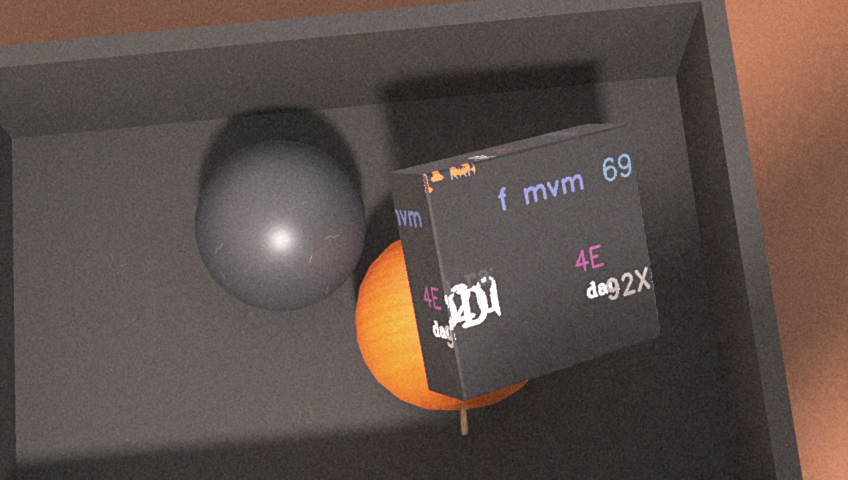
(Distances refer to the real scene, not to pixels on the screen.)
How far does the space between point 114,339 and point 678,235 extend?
234mm

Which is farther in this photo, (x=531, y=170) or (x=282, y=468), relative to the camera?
(x=282, y=468)

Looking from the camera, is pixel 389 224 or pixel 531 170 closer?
pixel 531 170

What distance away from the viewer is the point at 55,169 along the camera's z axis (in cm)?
63.9

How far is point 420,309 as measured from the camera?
52.0 cm

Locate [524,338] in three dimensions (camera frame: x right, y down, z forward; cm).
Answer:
(3.4, 3.4, 51.7)

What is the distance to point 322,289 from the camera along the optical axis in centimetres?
57.9

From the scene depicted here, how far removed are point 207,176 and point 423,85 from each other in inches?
3.86

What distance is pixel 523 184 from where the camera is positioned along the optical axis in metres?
0.513

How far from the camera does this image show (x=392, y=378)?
1.829 feet

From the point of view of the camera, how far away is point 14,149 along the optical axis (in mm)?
642

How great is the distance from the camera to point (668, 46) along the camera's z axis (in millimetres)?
613

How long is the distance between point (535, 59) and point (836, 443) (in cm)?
19.4

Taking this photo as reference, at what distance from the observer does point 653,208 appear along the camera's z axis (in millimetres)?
627

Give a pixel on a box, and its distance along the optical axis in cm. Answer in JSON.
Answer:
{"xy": [525, 258], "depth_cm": 51.5}

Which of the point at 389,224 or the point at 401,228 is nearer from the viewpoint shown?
the point at 401,228

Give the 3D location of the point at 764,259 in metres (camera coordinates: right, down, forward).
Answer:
(0.122, 0.007, 0.545)

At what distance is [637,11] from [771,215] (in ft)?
0.363
